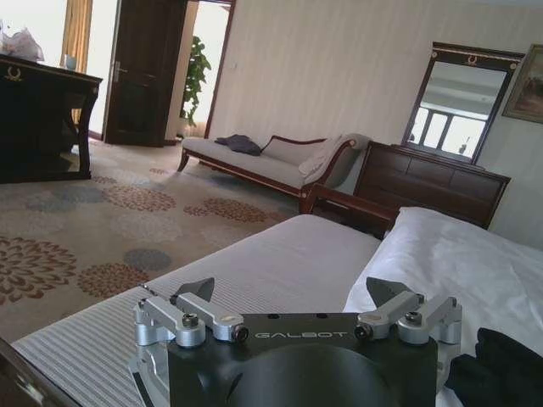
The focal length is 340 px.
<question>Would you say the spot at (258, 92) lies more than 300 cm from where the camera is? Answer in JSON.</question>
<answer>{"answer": true}</answer>
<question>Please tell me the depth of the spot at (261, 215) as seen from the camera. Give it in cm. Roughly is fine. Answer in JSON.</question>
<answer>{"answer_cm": 299}</answer>
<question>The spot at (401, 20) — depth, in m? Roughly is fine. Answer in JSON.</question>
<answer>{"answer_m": 3.22}</answer>
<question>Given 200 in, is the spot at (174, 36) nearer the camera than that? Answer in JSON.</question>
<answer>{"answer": true}</answer>
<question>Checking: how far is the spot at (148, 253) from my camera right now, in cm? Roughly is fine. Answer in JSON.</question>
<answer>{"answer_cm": 183}</answer>
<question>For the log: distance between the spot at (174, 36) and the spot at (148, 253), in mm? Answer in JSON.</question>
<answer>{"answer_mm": 3546}</answer>
